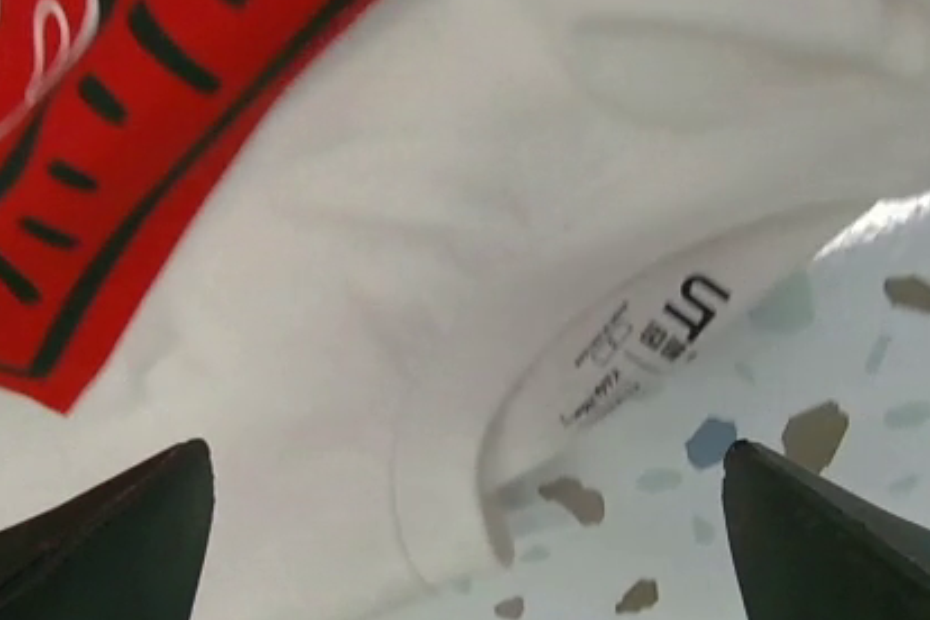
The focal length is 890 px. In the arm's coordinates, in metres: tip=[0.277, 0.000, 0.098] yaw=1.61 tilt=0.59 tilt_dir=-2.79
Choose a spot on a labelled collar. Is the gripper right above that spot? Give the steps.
Labelled collar: pixel (636, 353)
Spot straight below the gripper: (538, 323)
Offset right in the image: about 0.026 m
Offset up in the image: about -0.002 m
Image right, in the arm's axes = (cos(yaw), sin(yaw)) = (cos(1.61), sin(1.61)) = (-0.039, 0.999)
Image up, in the arm's axes = (-sin(yaw), cos(yaw)) = (-0.999, -0.039)
Move = offset right * image right + offset up * image up = 0.026 * (-0.039, 0.999) + (-0.002) * (-0.999, -0.039) = (0.001, 0.026) m
Goal = tip + move = (0.277, 0.000) + (0.001, 0.026) = (0.278, 0.026) m
Distance to move = sqrt(0.001^2 + 0.026^2) = 0.026 m
Lined up (within 0.02 m)? 0.026 >= 0.02, so no
